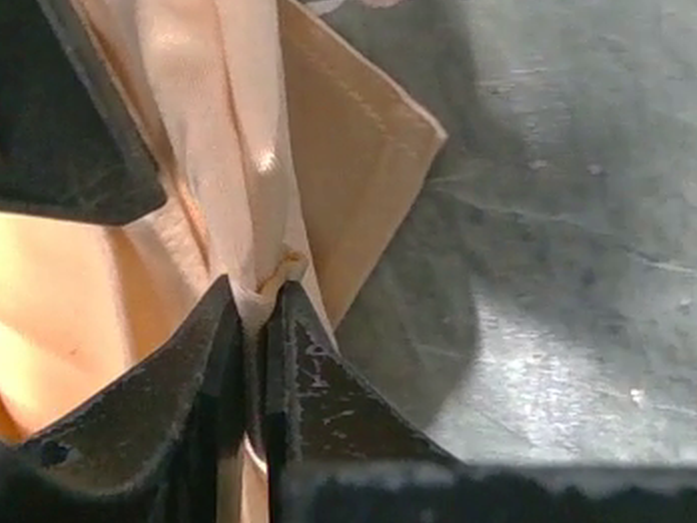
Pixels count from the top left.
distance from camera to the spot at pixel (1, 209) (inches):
6.1
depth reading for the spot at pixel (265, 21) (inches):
6.2
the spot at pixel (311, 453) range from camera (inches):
3.0
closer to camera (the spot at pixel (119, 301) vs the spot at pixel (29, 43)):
spot at pixel (29, 43)
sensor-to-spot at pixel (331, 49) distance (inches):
6.2
